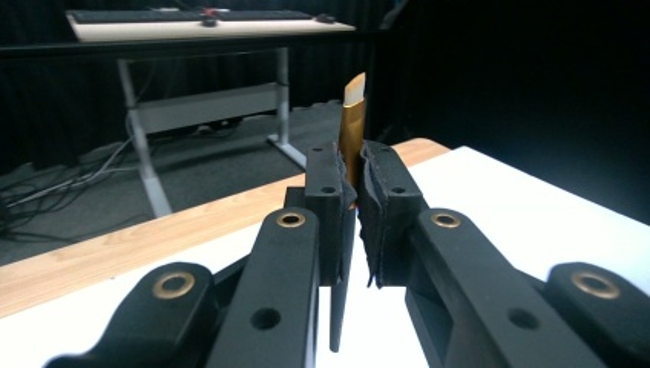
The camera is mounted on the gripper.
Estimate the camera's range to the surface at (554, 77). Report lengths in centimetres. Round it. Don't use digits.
ninety centimetres

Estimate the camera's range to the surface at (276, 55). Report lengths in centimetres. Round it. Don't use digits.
one hundred seventy-four centimetres

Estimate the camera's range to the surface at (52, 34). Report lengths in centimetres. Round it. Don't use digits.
one hundred forty-eight centimetres

